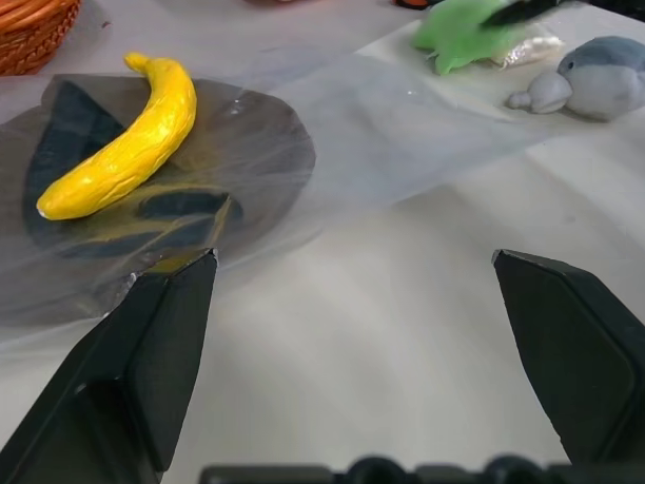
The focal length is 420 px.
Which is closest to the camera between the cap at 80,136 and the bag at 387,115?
cap
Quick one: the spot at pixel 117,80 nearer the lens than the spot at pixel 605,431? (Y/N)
N.
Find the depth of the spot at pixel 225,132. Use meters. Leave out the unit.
0.303
